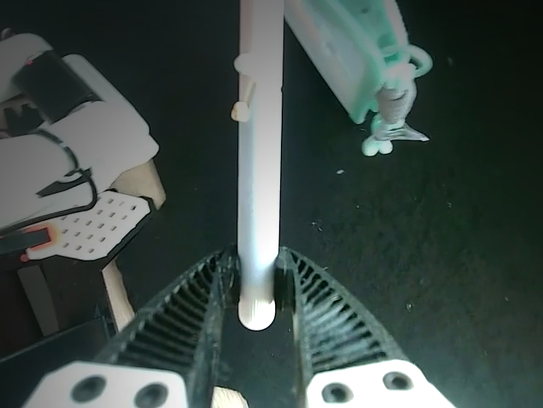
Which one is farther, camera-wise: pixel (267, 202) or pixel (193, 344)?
Pixel (267, 202)
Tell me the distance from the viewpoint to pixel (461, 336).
332 millimeters
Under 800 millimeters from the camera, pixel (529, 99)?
Yes
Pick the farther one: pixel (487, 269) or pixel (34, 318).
Pixel (487, 269)
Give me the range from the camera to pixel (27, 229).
266 millimeters
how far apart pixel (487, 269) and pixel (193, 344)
331 millimeters
